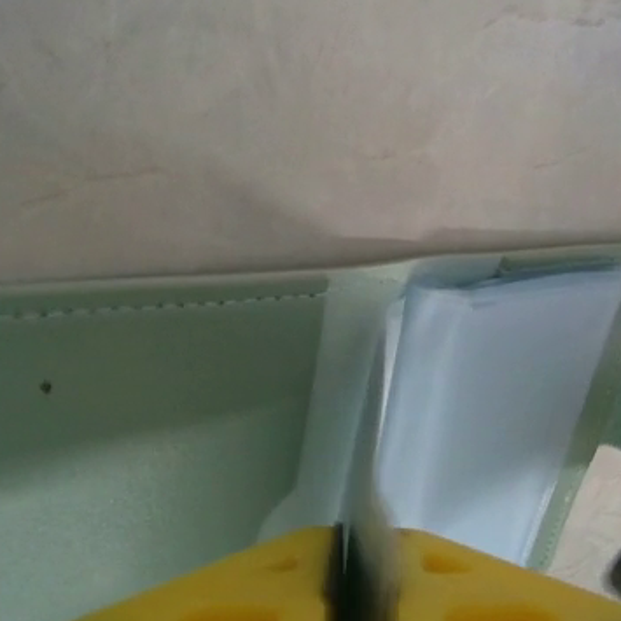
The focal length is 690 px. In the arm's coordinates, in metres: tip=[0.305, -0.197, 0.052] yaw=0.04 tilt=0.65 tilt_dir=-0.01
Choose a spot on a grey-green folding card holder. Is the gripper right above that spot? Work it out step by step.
Grey-green folding card holder: pixel (111, 432)
Going straight down, the gripper lands at: (241, 440)
Offset right in the picture ~ -0.020 m
Offset up in the picture ~ 0.011 m
Picture right, in the arm's axes = (cos(yaw), sin(yaw)) = (cos(0.04), sin(0.04)) = (0.999, 0.040)
Picture up, in the arm's axes = (-sin(yaw), cos(yaw)) = (-0.040, 0.999)
Move = offset right * picture right + offset up * picture up = -0.020 * (0.999, 0.040) + 0.011 * (-0.040, 0.999) = (-0.020, 0.010) m
New position = tip + move = (0.305, -0.197) + (-0.020, 0.010) = (0.285, -0.187) m
Distance to move = sqrt((-0.020)**2 + 0.010**2) = 0.022 m
Lined up (within 0.02 m)? 0.022 >= 0.02, so no
